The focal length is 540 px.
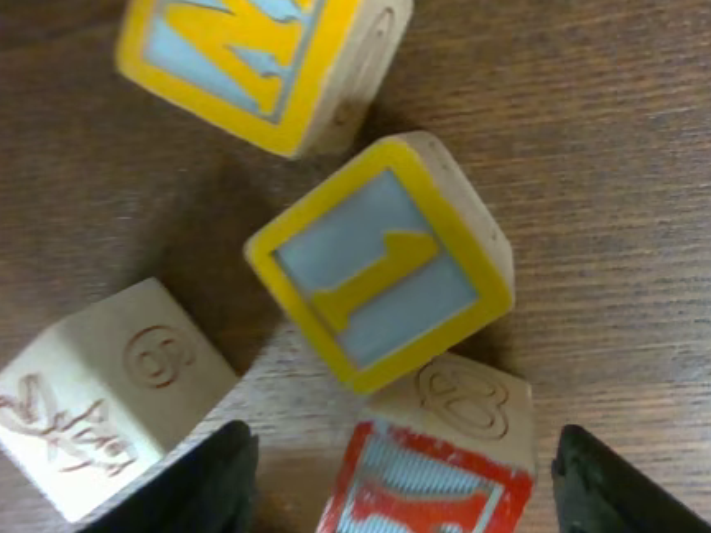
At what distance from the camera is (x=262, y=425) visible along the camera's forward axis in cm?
13.0

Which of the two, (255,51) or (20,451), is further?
(20,451)

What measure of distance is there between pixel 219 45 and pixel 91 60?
53 mm

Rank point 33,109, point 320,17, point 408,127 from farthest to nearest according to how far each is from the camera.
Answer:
point 33,109 → point 408,127 → point 320,17

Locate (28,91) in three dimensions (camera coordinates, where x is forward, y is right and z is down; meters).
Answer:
(0.123, -0.072, -0.039)

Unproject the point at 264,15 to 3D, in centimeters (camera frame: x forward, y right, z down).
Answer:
(7.7, -1.3, -3.6)

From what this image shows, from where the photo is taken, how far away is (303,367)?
0.403ft

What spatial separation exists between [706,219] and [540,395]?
0.155ft

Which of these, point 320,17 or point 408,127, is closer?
point 320,17

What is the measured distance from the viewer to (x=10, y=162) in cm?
12.9

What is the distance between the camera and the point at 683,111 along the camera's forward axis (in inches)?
3.50

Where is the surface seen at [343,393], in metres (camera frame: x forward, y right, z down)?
(0.122, -0.002, 0.029)

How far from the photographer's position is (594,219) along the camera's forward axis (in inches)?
3.85

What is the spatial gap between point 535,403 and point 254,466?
58 millimetres

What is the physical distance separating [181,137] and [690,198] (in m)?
0.102

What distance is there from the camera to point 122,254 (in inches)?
5.00

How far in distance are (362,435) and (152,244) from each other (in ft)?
0.222

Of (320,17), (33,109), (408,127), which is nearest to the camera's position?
(320,17)

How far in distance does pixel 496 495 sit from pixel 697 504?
0.183 ft

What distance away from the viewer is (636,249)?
9.7cm

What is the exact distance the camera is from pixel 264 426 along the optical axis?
5.10 inches

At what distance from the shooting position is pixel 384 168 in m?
0.077

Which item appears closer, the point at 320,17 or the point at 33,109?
the point at 320,17
